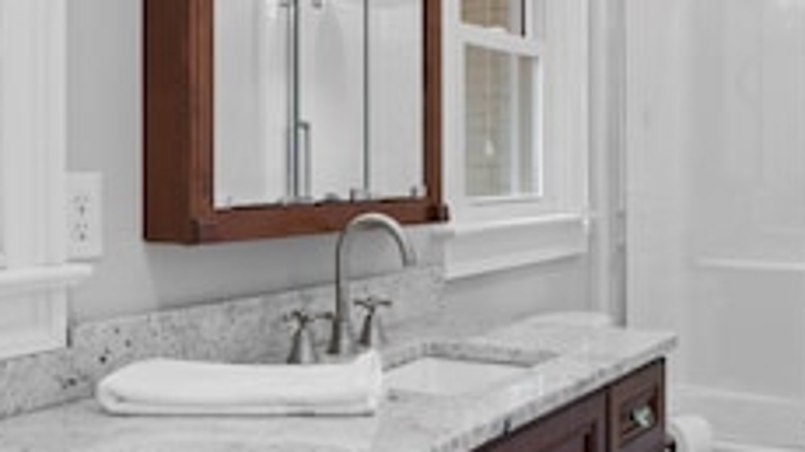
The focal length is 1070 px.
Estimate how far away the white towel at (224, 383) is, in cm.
144.4
